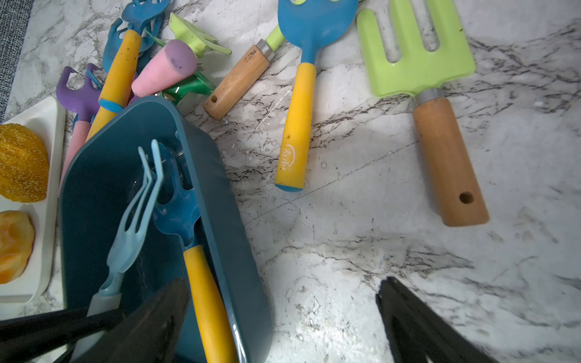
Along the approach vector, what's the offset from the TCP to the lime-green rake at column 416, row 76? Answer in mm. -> Estimated 114 mm.
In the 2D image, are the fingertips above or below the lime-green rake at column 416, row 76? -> In the 2D image, the fingertips are below the lime-green rake at column 416, row 76.
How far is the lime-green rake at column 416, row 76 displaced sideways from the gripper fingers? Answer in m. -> Looks like 0.104 m to the right.
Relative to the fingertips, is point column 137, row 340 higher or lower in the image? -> In the image, point column 137, row 340 appears lower than the fingertips.
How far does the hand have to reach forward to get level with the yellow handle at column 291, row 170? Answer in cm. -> 8.8 cm in the pointing direction.
